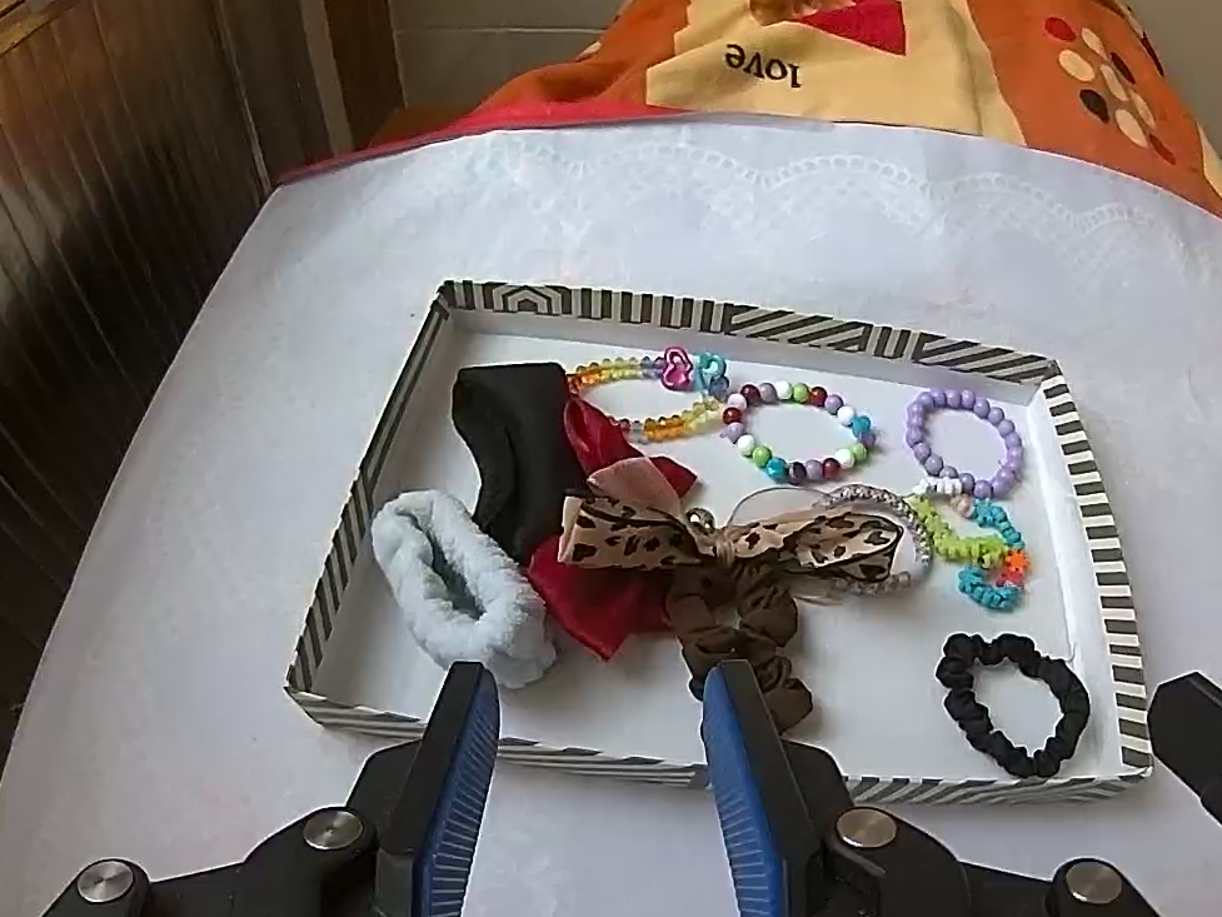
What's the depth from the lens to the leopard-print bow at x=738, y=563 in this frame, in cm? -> approximately 30.1cm
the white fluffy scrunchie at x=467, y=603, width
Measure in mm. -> approximately 43mm
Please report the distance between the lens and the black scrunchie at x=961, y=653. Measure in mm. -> approximately 282mm
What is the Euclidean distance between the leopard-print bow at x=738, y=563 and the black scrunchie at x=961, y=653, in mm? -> approximately 100mm
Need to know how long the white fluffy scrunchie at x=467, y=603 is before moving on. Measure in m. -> approximately 0.087m
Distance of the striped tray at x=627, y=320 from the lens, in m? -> approximately 0.388m
